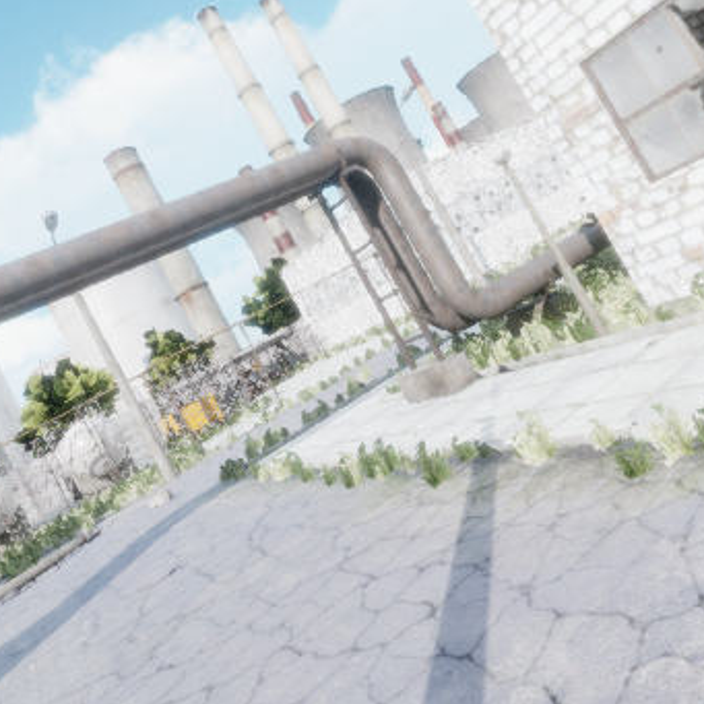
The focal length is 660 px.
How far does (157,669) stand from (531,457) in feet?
14.5

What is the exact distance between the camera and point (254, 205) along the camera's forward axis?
12534 millimetres

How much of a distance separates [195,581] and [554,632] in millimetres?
6562

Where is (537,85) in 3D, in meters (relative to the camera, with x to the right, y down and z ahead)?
(3.02, -4.40, 10.54)

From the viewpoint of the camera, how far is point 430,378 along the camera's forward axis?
13.0 m

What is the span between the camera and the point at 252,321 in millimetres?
61574

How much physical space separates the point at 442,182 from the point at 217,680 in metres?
37.2

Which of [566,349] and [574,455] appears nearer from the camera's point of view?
[574,455]

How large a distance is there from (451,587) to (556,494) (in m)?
1.33

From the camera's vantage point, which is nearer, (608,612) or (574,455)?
(608,612)

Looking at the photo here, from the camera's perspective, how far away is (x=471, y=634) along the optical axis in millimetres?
4729

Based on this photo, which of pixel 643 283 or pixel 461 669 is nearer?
pixel 461 669

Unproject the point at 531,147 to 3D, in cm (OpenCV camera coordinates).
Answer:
(1212, -1410, 4429)

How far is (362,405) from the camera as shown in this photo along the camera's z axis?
683 inches

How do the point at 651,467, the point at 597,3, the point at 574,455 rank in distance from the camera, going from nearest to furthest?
the point at 651,467 < the point at 574,455 < the point at 597,3

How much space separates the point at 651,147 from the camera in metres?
11.5

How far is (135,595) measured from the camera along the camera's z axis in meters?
10.7

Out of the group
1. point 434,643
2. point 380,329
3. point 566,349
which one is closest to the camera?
point 434,643

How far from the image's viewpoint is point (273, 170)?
11.7 m

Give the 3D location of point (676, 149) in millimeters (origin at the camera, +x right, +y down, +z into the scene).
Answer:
(5778, -3687, 11809)

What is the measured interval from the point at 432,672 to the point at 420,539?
2227mm

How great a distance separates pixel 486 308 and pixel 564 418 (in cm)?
553

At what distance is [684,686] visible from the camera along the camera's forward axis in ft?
11.1
